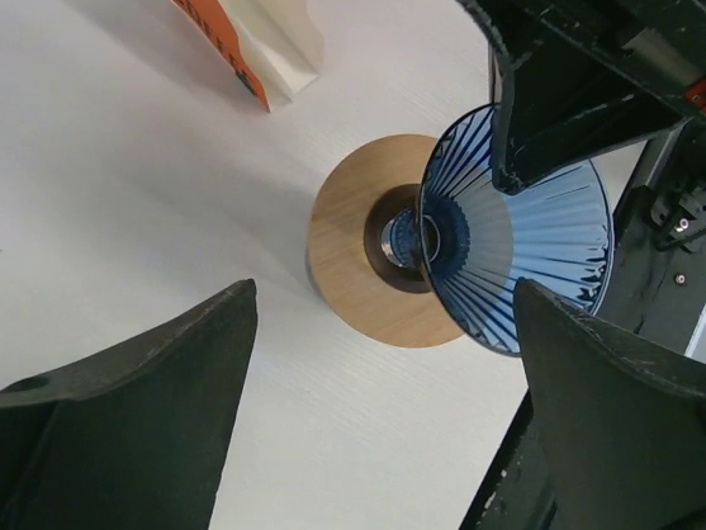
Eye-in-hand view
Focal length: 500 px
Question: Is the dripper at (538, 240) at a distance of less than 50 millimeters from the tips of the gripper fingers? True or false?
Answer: false

